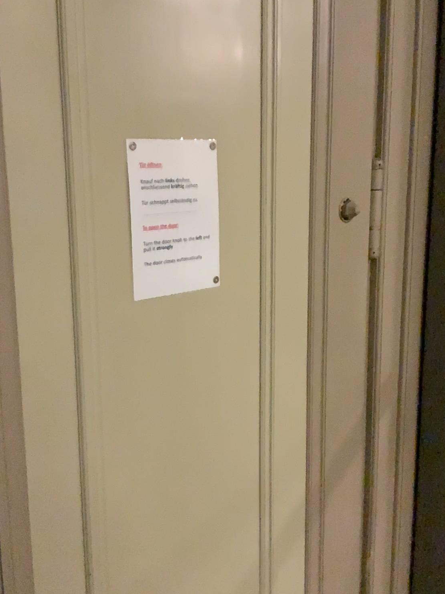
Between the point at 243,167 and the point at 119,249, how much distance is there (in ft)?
1.08

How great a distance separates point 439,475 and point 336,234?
2.61ft

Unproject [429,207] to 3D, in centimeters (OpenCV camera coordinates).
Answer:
(55, -24, 169)

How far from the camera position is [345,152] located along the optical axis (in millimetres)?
1500

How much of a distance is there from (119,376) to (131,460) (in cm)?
17

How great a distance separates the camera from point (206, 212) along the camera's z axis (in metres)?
1.27

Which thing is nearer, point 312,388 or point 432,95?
point 312,388

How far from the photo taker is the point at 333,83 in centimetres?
143

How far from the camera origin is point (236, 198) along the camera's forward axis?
132 centimetres

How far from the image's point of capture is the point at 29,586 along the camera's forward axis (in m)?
1.13

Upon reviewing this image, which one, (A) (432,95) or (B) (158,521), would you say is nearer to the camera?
(B) (158,521)

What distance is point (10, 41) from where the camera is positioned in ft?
3.20

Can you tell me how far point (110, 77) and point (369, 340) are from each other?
3.21ft

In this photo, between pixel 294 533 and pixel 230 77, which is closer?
pixel 230 77

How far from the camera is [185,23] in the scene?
1179 mm

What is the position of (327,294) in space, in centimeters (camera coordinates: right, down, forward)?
(25, -1, 151)

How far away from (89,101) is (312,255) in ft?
1.98

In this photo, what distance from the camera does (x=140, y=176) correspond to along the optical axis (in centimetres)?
116

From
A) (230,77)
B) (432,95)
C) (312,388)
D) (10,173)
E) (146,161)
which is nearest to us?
(10,173)

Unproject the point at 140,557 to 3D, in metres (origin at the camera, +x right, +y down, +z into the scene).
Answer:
(-0.16, 0.52, 1.30)

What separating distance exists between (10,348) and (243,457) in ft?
2.05

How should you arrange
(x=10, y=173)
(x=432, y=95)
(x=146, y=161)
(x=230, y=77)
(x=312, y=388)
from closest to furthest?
(x=10, y=173) → (x=146, y=161) → (x=230, y=77) → (x=312, y=388) → (x=432, y=95)

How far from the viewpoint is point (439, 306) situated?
171 centimetres
